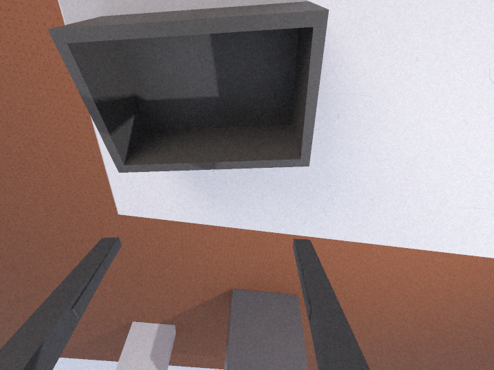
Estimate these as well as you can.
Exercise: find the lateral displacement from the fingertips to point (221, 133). About 0.2 centimetres to the right, I think.
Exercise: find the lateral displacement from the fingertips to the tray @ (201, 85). About 0.9 centimetres to the left, I think.
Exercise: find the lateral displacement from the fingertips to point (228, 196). About 0.3 centimetres to the right, I think.
